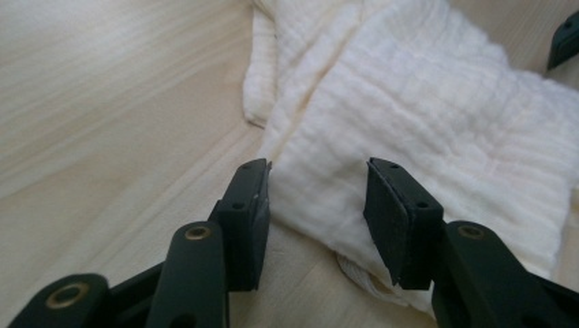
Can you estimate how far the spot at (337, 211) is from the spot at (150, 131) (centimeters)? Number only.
8.5
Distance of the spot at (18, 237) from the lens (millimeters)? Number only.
100
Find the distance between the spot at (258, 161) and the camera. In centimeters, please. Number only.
9.5
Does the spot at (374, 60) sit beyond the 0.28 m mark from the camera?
No
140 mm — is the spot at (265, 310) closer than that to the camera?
Yes
